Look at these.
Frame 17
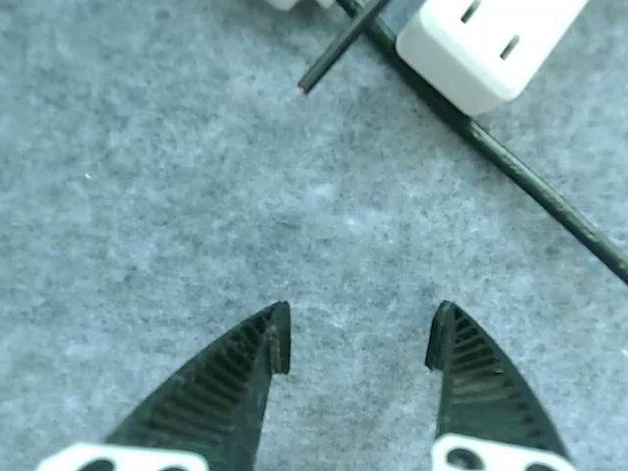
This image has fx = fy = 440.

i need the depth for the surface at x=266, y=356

approximately 4.4 inches

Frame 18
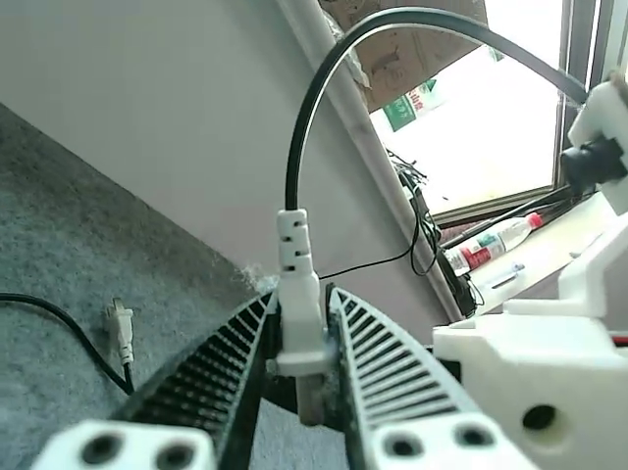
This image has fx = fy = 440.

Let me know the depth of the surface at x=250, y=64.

approximately 15.9 inches

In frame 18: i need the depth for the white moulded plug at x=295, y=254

approximately 4.9 inches

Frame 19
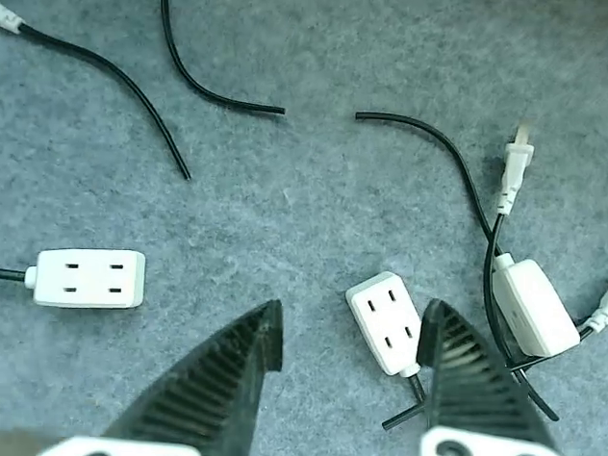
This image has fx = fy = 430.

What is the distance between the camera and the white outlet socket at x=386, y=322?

approximately 9.2 inches

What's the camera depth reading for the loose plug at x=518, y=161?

approximately 9.6 inches

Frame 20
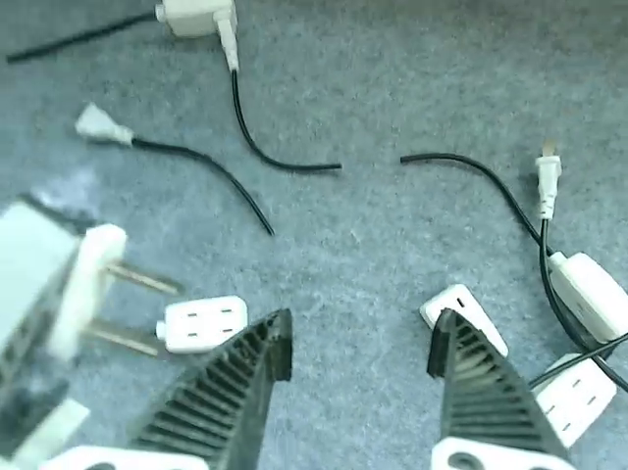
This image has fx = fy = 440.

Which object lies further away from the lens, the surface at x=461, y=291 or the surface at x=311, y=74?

the surface at x=311, y=74

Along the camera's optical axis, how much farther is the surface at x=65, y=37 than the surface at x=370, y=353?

approximately 3.4 inches

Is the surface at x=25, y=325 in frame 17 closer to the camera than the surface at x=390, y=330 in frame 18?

no

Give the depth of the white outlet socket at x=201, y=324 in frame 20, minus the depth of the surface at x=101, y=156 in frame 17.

5.2 inches

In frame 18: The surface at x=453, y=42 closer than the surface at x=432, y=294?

yes

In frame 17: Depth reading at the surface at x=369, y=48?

approximately 5.7 inches

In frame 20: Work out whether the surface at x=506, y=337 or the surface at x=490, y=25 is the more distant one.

the surface at x=490, y=25

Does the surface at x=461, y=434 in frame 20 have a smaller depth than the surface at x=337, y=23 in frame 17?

yes

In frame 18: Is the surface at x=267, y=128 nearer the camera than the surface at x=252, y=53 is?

no

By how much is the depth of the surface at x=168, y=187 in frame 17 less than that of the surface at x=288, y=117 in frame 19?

4.5 inches

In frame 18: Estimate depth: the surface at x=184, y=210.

approximately 20.4 inches

